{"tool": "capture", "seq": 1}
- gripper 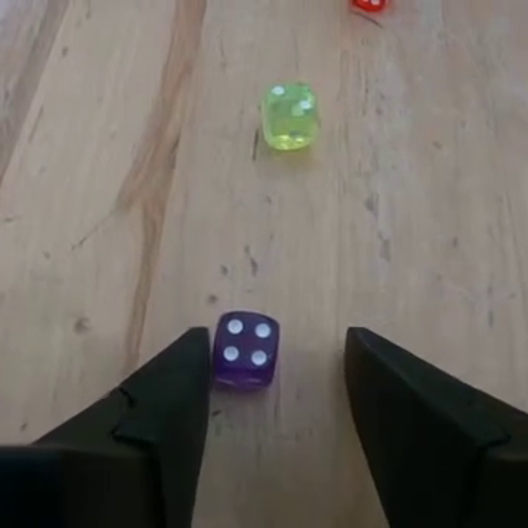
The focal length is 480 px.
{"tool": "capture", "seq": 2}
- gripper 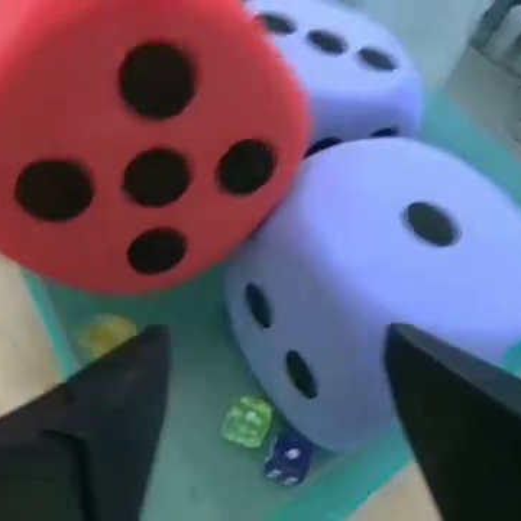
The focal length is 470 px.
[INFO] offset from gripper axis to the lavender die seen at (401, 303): right by 3 centimetres, up by 0 centimetres
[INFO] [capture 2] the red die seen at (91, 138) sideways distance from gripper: left by 4 centimetres
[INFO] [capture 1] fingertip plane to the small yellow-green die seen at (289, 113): 4 centimetres
